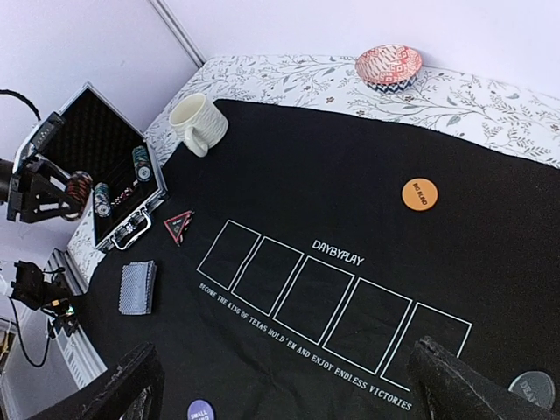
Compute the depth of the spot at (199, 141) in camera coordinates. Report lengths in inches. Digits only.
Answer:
21.9
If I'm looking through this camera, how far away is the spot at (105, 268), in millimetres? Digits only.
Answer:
545
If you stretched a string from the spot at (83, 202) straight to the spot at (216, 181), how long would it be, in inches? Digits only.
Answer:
9.4
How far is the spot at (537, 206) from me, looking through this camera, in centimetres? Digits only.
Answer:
28.7
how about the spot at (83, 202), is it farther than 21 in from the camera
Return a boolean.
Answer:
False
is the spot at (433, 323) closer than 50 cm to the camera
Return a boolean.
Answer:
True
